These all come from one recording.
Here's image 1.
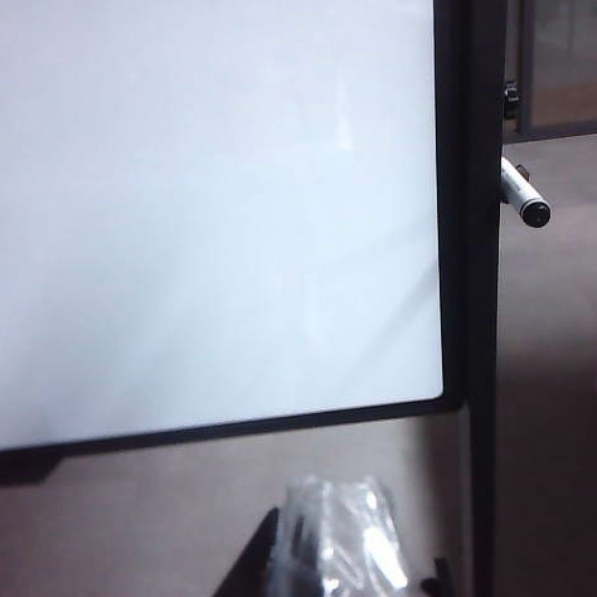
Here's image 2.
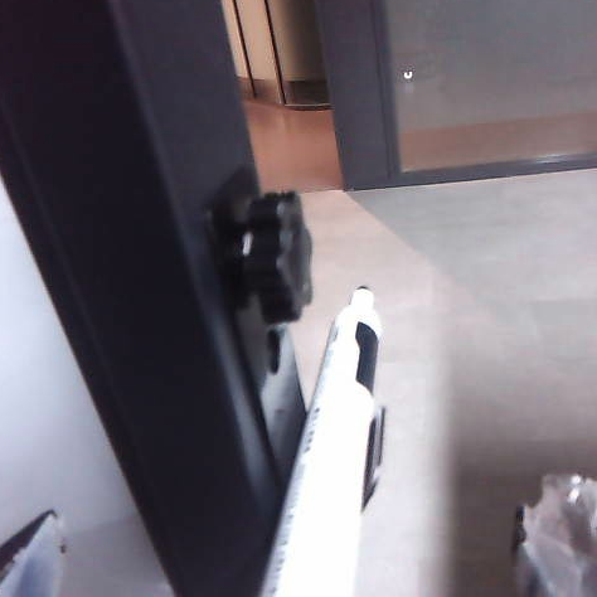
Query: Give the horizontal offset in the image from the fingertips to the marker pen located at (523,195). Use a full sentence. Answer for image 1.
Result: Laterally, the marker pen located at (523,195) lies away from the gripper tips by 11.3 cm to the right.
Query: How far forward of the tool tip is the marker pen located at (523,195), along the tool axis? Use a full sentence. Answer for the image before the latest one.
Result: Looking down the gripper's axis, the fingertips are behind the marker pen located at (523,195) by 26.9 cm.
